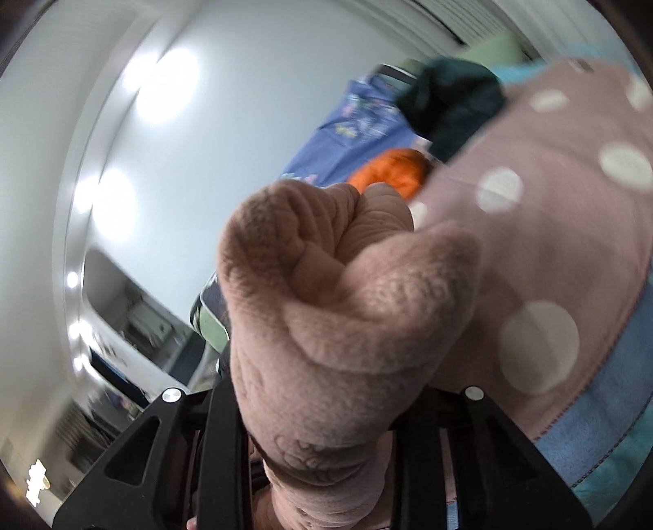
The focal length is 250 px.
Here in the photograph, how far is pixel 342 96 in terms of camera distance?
1250 millimetres

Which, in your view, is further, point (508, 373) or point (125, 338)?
point (125, 338)

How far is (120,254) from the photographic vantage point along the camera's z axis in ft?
5.91

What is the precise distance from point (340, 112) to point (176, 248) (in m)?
1.52

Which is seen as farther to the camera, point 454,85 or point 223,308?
point 223,308

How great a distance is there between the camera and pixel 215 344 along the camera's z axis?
1732 millimetres

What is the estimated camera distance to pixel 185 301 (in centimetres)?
191.8

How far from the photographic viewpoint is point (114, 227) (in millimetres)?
1680

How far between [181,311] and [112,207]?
1.17 metres

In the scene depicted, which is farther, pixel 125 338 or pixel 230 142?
pixel 125 338

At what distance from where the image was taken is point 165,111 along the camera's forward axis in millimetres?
1282

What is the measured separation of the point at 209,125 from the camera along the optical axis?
1352 mm

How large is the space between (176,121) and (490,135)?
6.063 feet

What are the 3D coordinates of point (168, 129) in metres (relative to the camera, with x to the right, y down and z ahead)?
(-1.108, -0.994, 1.342)

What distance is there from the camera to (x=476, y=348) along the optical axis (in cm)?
16.1

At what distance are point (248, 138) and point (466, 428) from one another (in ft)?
5.48

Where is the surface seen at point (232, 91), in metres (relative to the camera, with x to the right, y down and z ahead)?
(-0.598, -1.150, 1.261)
